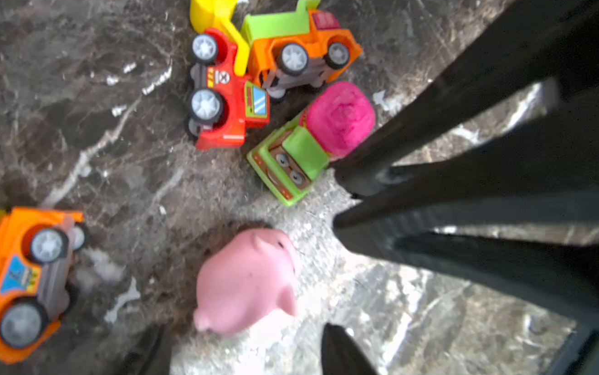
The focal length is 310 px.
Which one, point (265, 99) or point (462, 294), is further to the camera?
point (462, 294)

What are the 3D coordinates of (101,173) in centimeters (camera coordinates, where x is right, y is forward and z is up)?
(-8.5, 11.9, 0.6)

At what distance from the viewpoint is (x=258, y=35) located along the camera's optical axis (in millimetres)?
124

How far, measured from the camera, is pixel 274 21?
0.417 ft

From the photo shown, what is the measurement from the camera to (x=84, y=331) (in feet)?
0.38

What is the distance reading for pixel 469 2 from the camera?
0.21m

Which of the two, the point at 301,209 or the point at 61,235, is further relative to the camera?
the point at 301,209

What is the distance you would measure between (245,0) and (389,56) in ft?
0.28

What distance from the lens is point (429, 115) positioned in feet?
0.28

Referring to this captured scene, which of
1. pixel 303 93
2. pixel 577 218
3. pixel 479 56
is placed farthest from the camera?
pixel 303 93

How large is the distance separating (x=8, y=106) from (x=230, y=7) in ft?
0.33

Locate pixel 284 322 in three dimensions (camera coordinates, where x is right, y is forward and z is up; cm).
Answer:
(-0.8, 15.0, -5.9)

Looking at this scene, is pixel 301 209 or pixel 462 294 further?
pixel 462 294

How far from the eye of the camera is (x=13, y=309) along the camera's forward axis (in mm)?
83

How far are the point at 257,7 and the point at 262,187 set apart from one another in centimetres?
8.6

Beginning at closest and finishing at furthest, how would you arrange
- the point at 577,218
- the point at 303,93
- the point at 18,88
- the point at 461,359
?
the point at 577,218 < the point at 18,88 < the point at 303,93 < the point at 461,359

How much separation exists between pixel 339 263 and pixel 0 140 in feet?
0.52

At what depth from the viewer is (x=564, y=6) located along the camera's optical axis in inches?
2.78

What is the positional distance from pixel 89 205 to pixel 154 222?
0.090 feet

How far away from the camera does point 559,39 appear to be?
73 millimetres

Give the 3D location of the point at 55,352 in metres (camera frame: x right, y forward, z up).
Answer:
(-0.097, 0.111, -0.062)

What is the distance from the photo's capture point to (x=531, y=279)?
88 millimetres

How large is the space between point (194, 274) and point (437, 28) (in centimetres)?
19.0
